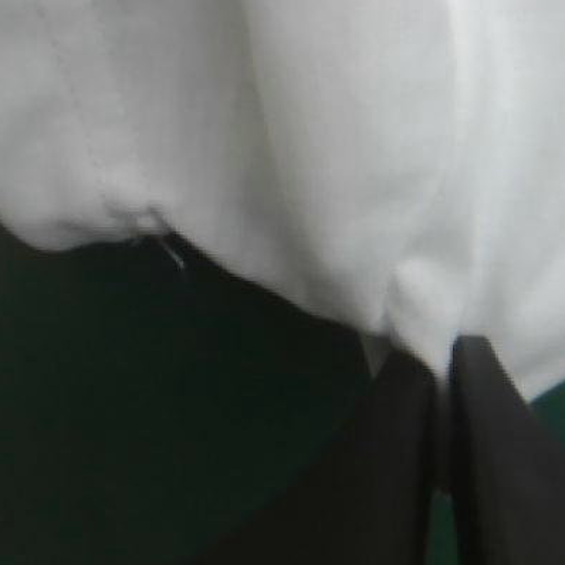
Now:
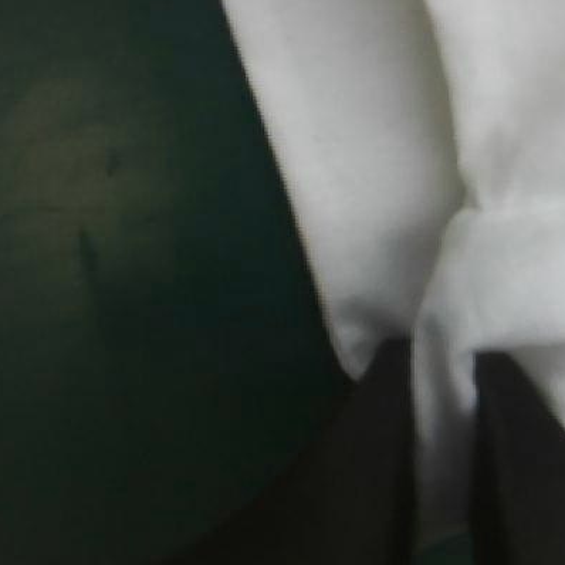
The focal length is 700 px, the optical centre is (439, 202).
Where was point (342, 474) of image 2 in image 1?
on the gripper
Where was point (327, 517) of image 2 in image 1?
on the gripper
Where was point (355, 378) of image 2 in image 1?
on the gripper
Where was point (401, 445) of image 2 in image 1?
on the gripper
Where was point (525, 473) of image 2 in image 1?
on the gripper
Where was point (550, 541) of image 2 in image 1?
on the gripper
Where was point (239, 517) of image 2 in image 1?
on the gripper
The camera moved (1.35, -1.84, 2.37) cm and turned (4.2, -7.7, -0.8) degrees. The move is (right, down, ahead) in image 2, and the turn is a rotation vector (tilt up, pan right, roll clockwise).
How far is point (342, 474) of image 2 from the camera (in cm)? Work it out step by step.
Same point in image 1: it moves with the camera, so can't triangulate
Depth: about 7.6 cm
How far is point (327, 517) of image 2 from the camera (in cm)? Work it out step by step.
Same point in image 1: it moves with the camera, so can't triangulate
Depth: about 6.8 cm
